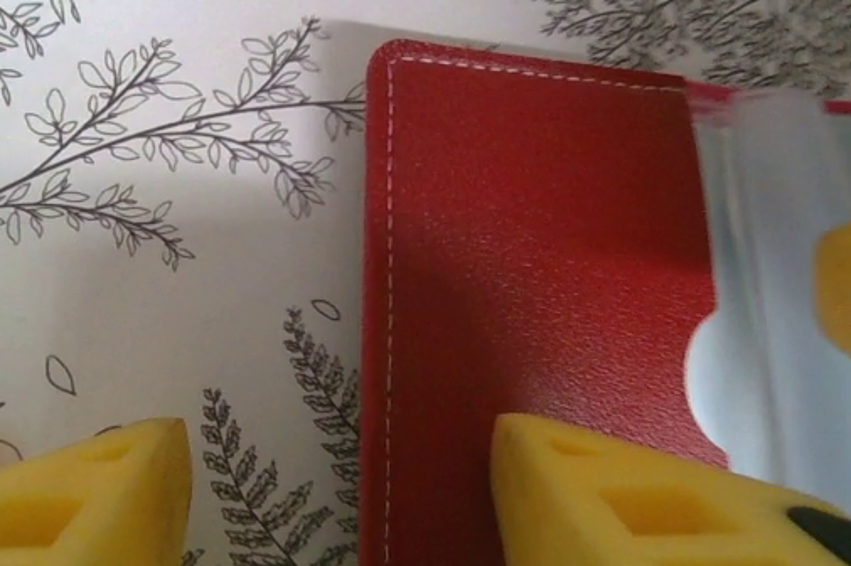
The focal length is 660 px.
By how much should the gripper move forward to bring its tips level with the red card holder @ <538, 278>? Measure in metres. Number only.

0.021

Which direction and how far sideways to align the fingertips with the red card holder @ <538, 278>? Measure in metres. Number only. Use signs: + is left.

-0.032

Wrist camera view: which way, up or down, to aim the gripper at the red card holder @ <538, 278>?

up

